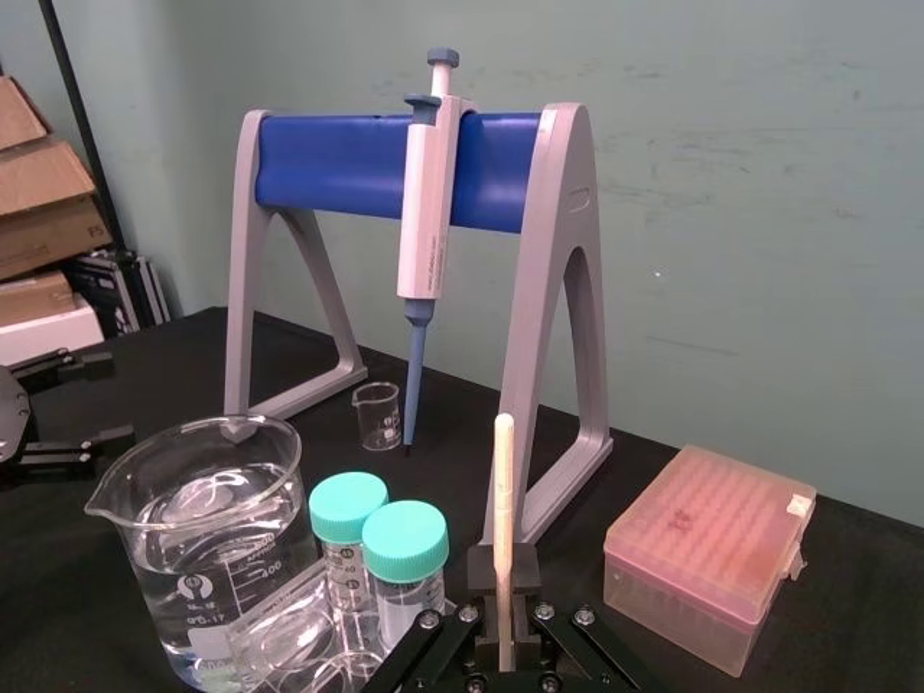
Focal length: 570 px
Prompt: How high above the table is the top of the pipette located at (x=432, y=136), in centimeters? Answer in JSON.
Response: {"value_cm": 29.1}

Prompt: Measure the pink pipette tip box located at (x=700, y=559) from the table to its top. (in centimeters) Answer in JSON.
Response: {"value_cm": 5.5}

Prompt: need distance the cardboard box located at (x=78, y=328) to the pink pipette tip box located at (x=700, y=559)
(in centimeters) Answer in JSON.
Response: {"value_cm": 170.2}

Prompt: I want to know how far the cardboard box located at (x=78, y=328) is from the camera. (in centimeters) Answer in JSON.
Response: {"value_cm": 151.9}

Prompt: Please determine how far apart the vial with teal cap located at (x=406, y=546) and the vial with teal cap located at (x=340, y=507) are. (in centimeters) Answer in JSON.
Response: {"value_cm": 4.0}

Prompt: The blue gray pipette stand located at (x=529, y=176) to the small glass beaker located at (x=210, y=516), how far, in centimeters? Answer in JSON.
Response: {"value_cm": 24.2}

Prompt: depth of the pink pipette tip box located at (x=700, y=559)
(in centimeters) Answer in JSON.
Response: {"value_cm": 30.0}

